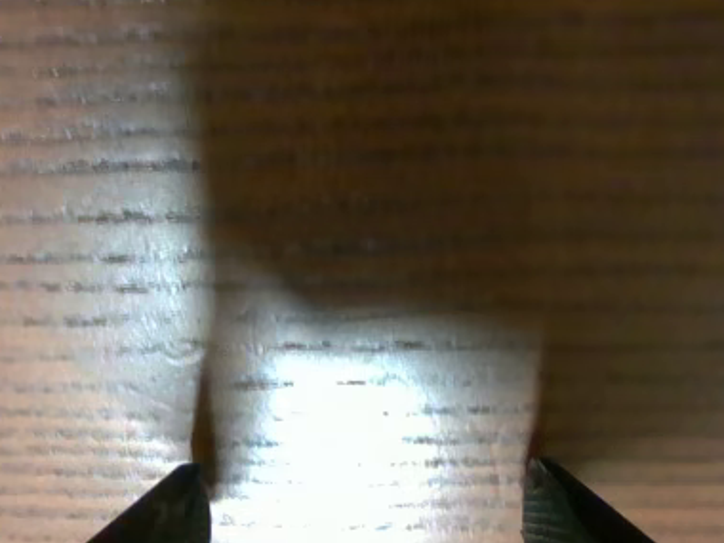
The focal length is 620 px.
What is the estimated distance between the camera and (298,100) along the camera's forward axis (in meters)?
0.072

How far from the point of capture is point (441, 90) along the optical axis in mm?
71

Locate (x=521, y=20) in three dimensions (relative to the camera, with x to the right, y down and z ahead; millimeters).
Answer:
(17, -28, 68)

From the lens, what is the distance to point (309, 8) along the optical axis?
68mm

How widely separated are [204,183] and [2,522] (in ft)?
0.236

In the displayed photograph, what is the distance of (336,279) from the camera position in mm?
82

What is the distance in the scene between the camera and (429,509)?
0.099m

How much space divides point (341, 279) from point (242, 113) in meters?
0.024

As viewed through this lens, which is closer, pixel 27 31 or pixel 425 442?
pixel 27 31

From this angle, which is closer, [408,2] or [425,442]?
[408,2]

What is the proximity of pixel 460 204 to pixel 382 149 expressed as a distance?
1.2 centimetres

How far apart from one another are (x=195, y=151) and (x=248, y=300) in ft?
0.068

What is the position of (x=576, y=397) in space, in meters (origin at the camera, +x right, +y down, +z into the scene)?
(0.031, 0.018, 0.089)

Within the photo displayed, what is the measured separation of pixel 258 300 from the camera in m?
0.083

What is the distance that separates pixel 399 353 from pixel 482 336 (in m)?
0.012

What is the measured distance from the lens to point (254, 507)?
0.326ft

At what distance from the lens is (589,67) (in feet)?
0.230

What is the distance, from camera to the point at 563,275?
81 mm

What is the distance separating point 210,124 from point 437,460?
0.193 feet

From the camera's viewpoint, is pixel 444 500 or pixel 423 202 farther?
pixel 444 500

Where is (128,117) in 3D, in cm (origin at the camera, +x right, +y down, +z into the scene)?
(-2.7, -1.8, 7.3)
